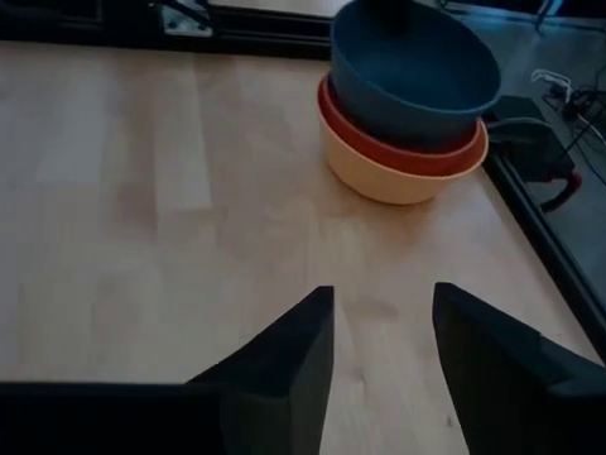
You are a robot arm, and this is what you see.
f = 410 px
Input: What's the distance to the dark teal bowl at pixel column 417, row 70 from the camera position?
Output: About 39.3 centimeters.
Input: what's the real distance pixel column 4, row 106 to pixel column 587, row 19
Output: About 420.2 centimeters.
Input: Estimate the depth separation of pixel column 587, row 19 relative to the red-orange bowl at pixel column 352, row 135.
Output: About 284.5 centimeters.
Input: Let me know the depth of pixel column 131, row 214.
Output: About 34.2 centimeters.
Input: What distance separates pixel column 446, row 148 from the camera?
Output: About 35.2 centimeters.
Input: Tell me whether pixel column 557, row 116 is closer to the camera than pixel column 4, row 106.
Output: No.
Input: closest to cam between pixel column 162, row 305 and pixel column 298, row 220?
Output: Pixel column 162, row 305.
